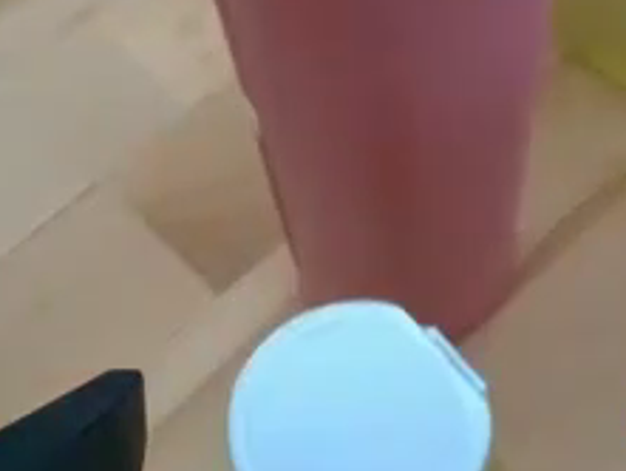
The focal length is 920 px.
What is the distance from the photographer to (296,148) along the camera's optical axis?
5.58 inches

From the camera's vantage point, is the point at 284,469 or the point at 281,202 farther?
the point at 281,202

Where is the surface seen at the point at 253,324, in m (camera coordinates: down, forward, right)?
(0.020, 0.209, -0.014)

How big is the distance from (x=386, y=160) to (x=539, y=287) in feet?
0.266

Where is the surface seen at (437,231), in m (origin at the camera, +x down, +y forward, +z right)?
(-0.001, 0.159, 0.021)

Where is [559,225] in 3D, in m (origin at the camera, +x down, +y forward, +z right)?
(-0.002, 0.211, 0.057)

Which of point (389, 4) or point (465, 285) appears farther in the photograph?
point (465, 285)

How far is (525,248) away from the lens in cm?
21.0

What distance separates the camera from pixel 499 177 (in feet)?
0.513

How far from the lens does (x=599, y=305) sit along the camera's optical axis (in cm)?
20.1

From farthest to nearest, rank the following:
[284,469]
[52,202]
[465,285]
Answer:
1. [52,202]
2. [465,285]
3. [284,469]

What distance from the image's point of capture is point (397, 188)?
0.476ft

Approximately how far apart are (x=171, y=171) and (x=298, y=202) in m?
0.081

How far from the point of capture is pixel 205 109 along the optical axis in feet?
0.787

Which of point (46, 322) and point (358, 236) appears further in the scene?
point (46, 322)

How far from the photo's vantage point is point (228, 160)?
0.760 feet

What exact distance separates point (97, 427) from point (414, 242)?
0.083 m

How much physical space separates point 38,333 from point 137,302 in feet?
0.080

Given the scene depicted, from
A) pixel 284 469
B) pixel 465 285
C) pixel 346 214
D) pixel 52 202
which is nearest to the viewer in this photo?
pixel 284 469

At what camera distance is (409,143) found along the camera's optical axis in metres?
0.134

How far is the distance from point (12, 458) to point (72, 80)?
18.6 centimetres

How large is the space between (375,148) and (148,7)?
5.74 inches

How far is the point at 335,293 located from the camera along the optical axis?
7.36 inches
